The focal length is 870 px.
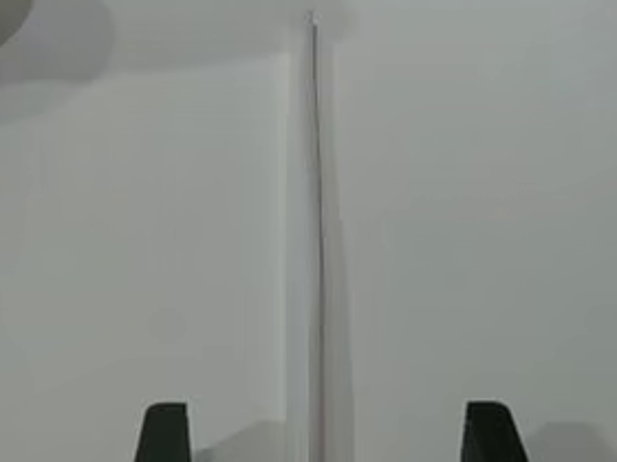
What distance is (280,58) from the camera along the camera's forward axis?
28.3 cm

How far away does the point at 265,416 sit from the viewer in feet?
0.629

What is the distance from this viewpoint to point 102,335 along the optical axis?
203 mm

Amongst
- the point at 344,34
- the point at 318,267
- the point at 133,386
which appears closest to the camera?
the point at 133,386

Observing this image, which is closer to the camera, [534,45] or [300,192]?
[300,192]

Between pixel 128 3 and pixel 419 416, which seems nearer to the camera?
pixel 419 416

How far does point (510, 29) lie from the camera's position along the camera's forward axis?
0.302 meters

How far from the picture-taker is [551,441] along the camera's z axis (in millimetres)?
193

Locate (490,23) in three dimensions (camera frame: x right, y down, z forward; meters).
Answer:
(0.063, -0.072, 0.304)

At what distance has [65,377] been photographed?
19.5cm

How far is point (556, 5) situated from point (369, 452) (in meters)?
0.195

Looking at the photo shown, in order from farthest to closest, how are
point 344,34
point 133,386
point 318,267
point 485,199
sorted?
point 344,34 > point 485,199 > point 318,267 > point 133,386

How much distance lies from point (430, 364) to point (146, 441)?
74mm

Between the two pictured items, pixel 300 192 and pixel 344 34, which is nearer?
pixel 300 192

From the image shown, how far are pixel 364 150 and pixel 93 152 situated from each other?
0.078 m

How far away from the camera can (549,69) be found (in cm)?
28.8

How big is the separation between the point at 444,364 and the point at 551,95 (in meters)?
0.113

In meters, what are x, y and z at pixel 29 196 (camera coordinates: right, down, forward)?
(-0.075, -0.009, 0.232)

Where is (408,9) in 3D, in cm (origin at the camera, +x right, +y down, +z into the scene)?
(3.5, -7.8, 30.7)

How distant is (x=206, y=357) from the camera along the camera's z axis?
0.661 feet

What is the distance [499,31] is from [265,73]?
0.084m

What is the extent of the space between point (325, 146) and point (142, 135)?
5.4 cm

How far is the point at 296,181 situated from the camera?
0.243 m
